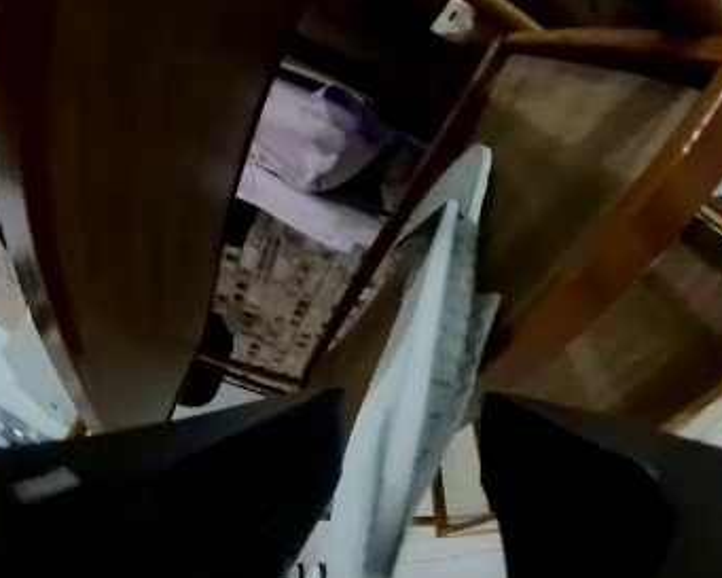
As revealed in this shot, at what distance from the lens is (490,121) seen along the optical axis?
0.804ft

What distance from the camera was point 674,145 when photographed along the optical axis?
6.6cm

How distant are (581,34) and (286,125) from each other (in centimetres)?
37.9

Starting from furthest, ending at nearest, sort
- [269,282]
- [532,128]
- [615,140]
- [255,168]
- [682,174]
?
[269,282] → [255,168] → [532,128] → [615,140] → [682,174]

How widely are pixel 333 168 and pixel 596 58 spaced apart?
363 mm

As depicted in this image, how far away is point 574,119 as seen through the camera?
134mm

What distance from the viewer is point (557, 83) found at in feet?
0.523

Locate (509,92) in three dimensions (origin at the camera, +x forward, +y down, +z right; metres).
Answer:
(0.225, -0.171, 0.127)

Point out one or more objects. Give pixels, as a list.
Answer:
- pale slipper (441,305)

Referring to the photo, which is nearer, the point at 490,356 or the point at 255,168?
the point at 490,356

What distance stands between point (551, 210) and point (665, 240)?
0.060m

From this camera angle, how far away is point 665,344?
34.1 centimetres

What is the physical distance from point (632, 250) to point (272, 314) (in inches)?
49.80

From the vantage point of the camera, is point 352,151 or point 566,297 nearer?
point 566,297

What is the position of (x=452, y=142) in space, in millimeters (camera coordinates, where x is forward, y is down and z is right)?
(304, -154, 94)

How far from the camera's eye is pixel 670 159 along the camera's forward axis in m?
0.067

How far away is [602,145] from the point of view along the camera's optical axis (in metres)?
0.110

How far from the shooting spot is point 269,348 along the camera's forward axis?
55.94 inches
